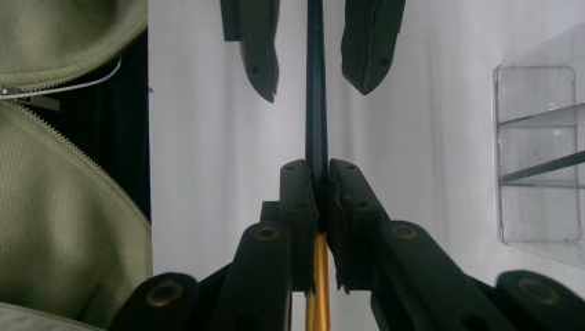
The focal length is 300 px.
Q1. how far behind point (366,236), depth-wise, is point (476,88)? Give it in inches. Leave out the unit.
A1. 5.5

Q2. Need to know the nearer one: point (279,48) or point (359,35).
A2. point (359,35)

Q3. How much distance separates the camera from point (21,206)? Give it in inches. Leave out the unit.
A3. 7.7

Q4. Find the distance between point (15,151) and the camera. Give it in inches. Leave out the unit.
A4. 7.6

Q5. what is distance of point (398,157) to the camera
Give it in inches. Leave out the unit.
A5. 8.2

